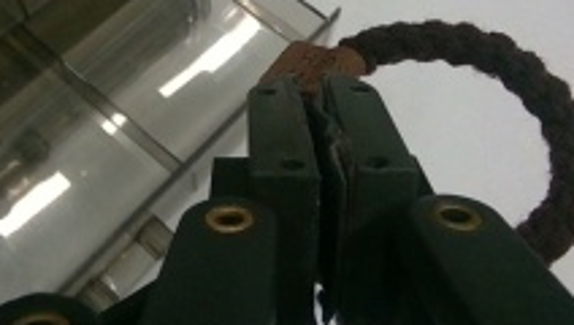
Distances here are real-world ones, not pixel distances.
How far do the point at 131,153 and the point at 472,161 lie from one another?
14.6cm

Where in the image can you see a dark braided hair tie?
(532, 120)

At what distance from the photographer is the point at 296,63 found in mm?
107

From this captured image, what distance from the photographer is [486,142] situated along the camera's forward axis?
263 mm

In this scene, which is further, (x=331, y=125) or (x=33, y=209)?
(x=33, y=209)

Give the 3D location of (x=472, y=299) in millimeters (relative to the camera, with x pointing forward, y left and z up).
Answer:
(60, -18, -13)

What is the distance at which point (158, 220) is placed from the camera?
0.185 metres

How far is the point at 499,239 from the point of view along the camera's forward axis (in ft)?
0.229

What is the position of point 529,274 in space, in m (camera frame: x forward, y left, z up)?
(0.064, -0.025, -0.012)

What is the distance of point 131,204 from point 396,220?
0.588 feet

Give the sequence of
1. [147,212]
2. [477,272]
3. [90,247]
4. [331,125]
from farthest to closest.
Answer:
[90,247], [147,212], [331,125], [477,272]

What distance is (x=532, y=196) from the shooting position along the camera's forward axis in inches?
10.00

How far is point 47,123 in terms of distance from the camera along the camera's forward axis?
0.807 ft

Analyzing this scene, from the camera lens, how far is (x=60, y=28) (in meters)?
0.216

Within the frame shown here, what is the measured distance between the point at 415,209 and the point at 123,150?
19.4 cm

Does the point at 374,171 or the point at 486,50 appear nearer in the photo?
the point at 374,171

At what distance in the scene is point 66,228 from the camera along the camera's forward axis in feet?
0.766

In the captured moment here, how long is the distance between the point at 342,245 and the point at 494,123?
0.207 metres
